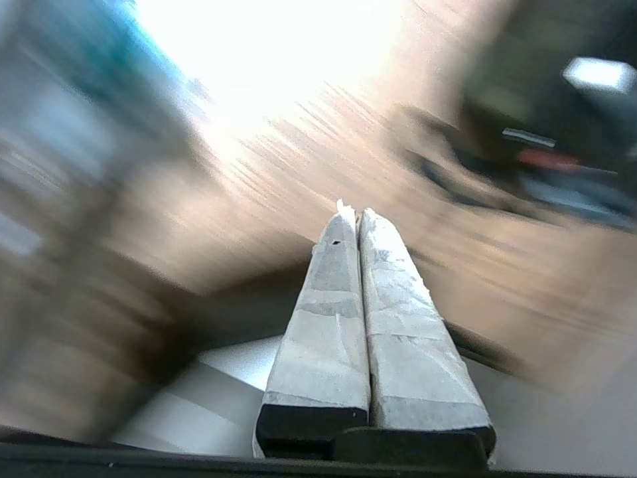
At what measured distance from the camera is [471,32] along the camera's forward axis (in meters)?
0.55

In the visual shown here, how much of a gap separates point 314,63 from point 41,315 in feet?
1.57

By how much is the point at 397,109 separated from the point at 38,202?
1.543 feet

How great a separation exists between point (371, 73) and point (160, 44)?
0.26 metres

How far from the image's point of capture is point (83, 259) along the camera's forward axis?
0.55 meters

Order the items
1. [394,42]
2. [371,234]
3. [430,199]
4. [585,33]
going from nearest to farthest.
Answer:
[371,234]
[585,33]
[394,42]
[430,199]

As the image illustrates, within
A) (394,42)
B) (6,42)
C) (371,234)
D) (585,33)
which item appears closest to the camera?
(371,234)

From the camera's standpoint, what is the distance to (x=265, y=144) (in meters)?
0.56

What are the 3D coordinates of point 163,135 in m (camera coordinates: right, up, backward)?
(-0.186, 0.124, -0.514)

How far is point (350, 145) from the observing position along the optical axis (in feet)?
1.99

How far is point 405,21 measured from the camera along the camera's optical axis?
1.820ft

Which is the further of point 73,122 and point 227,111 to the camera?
point 227,111

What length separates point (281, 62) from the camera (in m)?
0.52

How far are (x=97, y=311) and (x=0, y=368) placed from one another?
14.7 centimetres

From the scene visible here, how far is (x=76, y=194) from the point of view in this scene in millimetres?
512

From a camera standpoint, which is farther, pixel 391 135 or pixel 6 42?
pixel 391 135

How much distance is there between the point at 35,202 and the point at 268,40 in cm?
33.3

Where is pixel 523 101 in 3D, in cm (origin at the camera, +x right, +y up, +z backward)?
(24.2, 16.2, -51.2)

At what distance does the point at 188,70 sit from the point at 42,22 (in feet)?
0.54

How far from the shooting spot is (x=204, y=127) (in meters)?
0.53

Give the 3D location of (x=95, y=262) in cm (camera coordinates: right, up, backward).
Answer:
(-29.0, -3.0, -55.4)

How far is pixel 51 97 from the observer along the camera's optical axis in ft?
1.22
